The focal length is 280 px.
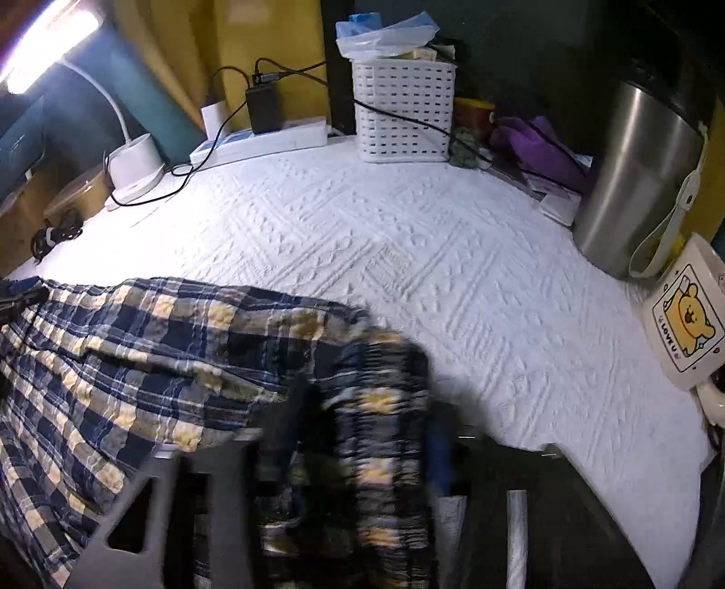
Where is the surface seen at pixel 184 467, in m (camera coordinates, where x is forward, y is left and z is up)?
(0.058, 0.050, -0.045)

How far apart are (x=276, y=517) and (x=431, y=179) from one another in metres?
0.275

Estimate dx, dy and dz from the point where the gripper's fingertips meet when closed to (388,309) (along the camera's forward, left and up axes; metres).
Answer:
(0.024, -0.014, 0.037)

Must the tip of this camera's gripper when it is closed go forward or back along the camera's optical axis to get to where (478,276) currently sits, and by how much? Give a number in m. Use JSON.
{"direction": "forward", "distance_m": 0.035}

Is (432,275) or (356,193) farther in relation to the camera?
(356,193)

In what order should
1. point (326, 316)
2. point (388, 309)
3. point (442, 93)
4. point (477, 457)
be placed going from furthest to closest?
point (442, 93) → point (388, 309) → point (326, 316) → point (477, 457)

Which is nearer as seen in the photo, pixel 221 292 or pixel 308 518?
pixel 308 518

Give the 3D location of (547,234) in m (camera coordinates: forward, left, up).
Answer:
(0.189, -0.157, 0.064)

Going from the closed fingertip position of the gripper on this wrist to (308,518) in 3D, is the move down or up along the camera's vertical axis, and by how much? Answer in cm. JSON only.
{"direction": "down", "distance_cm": 3.9}

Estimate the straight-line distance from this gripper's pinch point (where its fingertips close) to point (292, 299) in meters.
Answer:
0.054

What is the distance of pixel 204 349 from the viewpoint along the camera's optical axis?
0.406 feet

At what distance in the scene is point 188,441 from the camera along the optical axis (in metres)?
0.096

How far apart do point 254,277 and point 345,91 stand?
0.915 ft

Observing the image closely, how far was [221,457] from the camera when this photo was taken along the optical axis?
65mm

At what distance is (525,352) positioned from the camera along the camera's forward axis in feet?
0.431

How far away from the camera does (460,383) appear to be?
0.125 meters

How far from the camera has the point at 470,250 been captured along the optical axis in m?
0.179

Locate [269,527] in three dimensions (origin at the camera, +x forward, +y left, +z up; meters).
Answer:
(0.074, 0.033, -0.079)

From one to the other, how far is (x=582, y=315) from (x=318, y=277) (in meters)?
0.177

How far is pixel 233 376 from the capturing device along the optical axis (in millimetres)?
116

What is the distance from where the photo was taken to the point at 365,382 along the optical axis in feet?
0.334

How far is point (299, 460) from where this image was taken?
0.092 meters

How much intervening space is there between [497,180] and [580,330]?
7.07 inches

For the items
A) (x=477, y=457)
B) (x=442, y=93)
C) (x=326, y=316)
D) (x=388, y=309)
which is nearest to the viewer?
(x=477, y=457)

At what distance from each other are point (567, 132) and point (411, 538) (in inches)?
16.78

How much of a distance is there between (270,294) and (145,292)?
3.77 inches

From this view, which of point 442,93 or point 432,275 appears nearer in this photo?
point 432,275
